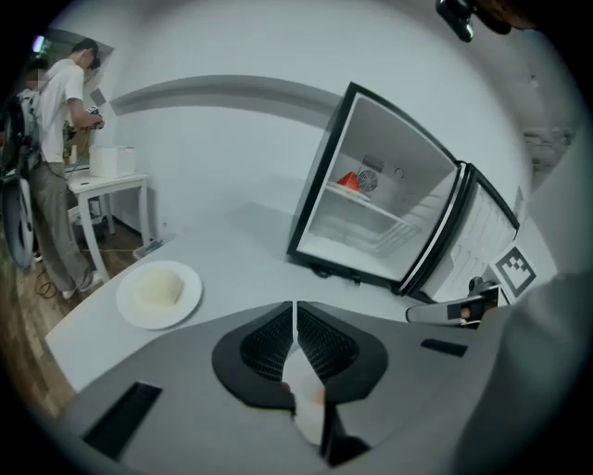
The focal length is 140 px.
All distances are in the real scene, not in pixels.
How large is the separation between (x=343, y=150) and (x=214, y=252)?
524mm

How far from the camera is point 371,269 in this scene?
1.273 feet

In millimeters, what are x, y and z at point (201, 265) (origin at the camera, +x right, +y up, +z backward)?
(-208, -69, -276)

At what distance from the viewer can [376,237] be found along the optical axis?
558mm

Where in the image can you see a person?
[55,166]

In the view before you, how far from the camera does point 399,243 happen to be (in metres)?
0.440

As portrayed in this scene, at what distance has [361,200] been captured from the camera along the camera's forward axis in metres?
0.342

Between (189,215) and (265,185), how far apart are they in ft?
2.185

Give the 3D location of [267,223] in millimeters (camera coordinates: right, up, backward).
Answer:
(-124, 54, -626)

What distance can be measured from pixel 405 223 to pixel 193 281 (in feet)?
1.815

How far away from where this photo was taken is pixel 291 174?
2.639ft

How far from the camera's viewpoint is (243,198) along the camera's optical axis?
34.38 inches

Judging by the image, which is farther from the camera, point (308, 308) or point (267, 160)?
point (267, 160)

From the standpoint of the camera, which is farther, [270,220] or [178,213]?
[178,213]

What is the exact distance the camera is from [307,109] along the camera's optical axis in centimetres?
65.4

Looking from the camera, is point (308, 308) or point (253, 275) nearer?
point (308, 308)

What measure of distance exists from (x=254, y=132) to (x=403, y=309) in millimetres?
1096

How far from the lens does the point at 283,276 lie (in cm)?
34.1
